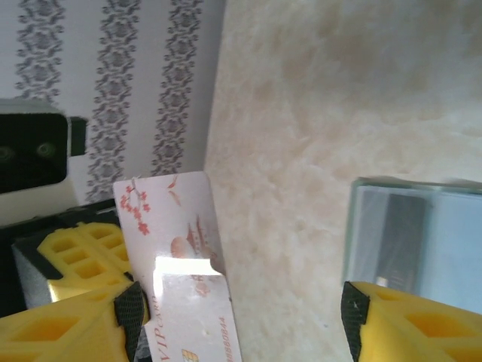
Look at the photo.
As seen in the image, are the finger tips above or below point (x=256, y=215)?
below

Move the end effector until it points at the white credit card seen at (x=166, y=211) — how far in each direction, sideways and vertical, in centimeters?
left 2.7 / up 1.7

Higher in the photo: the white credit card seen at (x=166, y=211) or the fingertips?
the white credit card seen at (x=166, y=211)

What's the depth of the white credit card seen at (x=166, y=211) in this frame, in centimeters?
10.6

